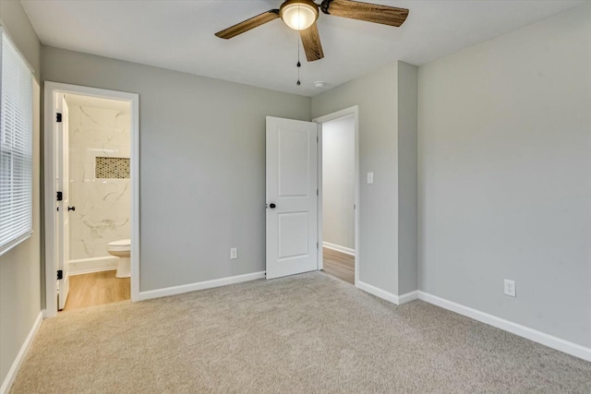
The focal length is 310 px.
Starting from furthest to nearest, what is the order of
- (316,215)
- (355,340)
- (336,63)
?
(316,215), (336,63), (355,340)

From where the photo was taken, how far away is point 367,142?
10.8ft

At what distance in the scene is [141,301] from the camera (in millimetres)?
3027

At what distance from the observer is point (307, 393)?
66.6 inches

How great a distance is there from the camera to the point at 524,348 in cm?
216

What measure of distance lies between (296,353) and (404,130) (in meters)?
2.20

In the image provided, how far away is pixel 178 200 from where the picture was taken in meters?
3.22

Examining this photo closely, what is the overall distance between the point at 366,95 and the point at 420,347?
2.43 m

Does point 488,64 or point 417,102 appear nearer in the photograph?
point 488,64

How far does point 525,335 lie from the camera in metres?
2.30

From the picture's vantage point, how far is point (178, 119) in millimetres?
3213

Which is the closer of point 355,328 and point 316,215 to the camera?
point 355,328

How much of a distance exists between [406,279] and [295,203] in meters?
1.57

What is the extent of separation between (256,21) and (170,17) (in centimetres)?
78

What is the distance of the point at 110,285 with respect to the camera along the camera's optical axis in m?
3.60

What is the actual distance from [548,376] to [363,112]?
2605 millimetres

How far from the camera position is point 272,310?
2807 mm

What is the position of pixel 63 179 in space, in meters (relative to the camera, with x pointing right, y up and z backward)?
(-2.18, 0.16, -2.88)

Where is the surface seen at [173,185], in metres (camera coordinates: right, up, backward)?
(-1.27, 0.12, -3.19)

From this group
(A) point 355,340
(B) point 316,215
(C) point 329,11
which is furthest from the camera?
(B) point 316,215

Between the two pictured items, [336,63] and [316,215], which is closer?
[336,63]

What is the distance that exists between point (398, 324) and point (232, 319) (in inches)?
54.6

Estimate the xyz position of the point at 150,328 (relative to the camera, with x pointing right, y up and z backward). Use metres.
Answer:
(-1.16, -1.05, -2.45)
